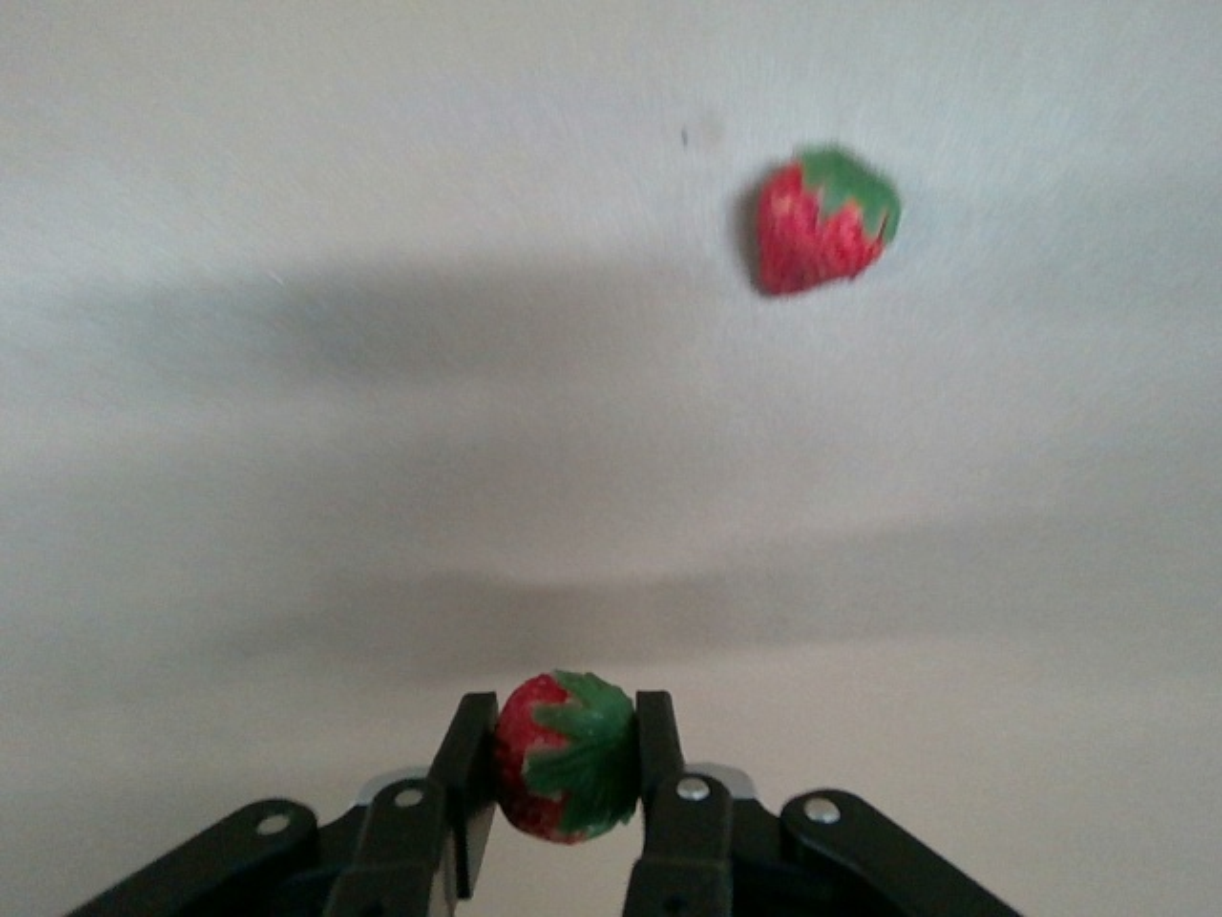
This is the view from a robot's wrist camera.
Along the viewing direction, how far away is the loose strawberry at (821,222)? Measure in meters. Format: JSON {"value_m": 0.165}
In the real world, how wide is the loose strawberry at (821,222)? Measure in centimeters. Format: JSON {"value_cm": 3.4}
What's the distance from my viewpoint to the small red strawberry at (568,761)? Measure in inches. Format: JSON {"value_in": 5.5}
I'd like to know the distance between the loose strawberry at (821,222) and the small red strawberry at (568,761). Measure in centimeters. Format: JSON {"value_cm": 12.6}
